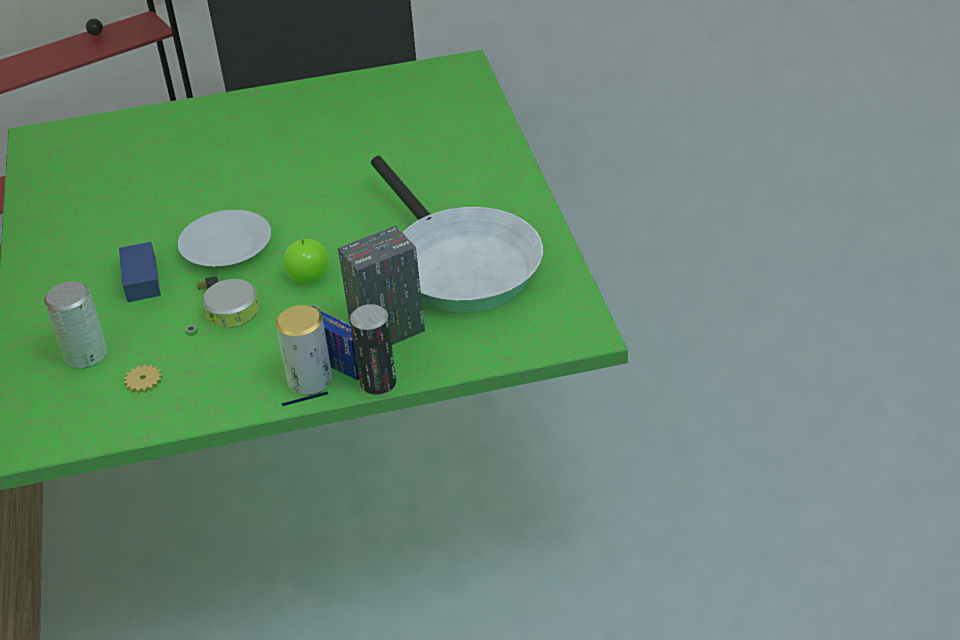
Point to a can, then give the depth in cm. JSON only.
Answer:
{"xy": [373, 349], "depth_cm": 189.6}

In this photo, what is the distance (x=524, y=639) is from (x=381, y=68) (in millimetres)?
1133

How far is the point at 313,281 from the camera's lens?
7.047 ft

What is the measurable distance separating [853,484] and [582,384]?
23.14 inches

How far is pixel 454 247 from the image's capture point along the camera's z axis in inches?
86.98

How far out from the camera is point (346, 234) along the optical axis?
2.260 m

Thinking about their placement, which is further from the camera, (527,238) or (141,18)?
(141,18)

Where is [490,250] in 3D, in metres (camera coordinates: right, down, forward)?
(0.017, -0.113, 2.198)

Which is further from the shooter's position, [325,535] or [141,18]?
[141,18]

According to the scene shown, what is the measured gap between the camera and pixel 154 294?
2156 mm

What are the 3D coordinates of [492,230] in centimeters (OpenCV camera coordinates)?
(2.1, -14.7, 221.9)

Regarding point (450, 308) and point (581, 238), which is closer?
point (450, 308)

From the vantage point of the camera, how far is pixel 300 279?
2.137m

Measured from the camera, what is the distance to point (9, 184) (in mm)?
2430

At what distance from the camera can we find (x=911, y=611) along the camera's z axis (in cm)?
235.7

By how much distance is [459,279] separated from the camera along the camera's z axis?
7.038ft

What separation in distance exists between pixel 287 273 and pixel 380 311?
1.022 ft

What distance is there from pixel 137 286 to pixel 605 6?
2340 millimetres
